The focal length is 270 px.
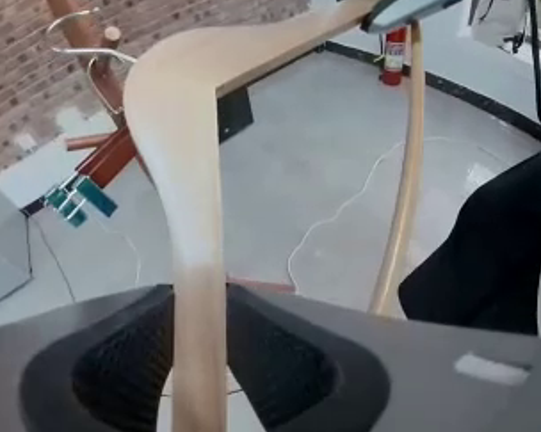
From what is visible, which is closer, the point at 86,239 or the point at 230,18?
the point at 86,239

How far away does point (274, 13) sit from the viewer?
5.272 ft

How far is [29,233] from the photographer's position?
1.217 m

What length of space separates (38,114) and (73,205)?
4.370 ft

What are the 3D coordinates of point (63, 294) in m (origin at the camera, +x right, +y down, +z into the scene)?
(-0.926, 0.423, 1.027)

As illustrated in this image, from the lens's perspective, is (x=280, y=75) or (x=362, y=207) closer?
(x=362, y=207)

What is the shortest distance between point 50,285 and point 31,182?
680 millimetres

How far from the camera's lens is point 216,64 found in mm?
117

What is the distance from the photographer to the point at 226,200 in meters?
1.277

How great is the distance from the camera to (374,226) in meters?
1.135

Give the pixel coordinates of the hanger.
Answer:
(193,214)

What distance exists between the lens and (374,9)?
154mm

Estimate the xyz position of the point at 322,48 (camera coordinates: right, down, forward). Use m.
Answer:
(0.506, -1.354, 2.008)

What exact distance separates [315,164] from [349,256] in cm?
49.5

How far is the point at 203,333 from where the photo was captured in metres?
0.110

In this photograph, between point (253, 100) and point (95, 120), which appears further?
point (253, 100)

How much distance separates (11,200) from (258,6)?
82.77 inches

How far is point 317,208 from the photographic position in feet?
3.967
